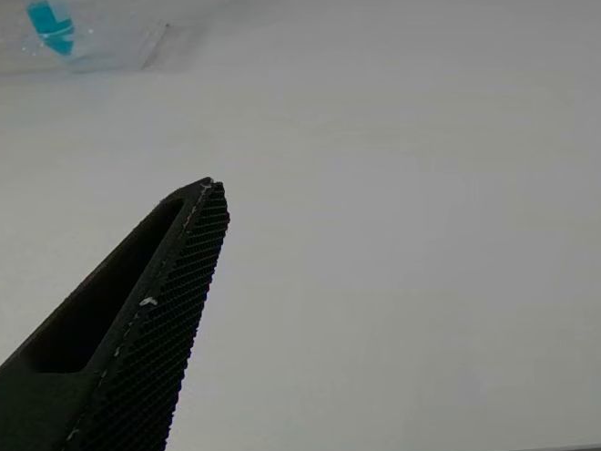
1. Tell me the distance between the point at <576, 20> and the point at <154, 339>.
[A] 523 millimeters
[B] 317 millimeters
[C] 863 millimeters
[A] 523 millimeters
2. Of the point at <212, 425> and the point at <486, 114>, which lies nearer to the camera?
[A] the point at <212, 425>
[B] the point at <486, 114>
[A] the point at <212, 425>
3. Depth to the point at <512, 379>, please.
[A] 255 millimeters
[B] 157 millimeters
[A] 255 millimeters
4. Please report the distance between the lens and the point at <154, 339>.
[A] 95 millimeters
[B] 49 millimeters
[A] 95 millimeters
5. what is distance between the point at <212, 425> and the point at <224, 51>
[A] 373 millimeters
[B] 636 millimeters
[A] 373 millimeters
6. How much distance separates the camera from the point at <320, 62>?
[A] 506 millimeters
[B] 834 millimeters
[A] 506 millimeters
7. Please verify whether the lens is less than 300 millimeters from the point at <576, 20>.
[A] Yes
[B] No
[B] No
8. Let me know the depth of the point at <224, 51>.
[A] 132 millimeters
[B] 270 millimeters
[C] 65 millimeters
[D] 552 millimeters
[D] 552 millimeters
